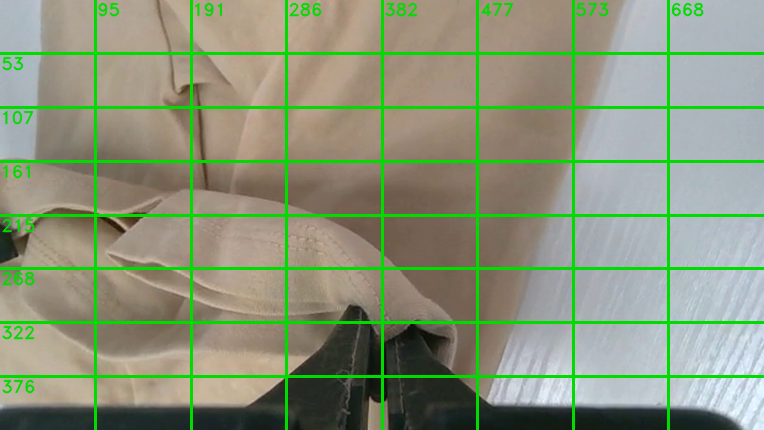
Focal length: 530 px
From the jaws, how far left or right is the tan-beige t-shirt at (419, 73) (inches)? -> right 0.5
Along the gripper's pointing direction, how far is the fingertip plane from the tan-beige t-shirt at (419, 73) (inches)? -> 3.4
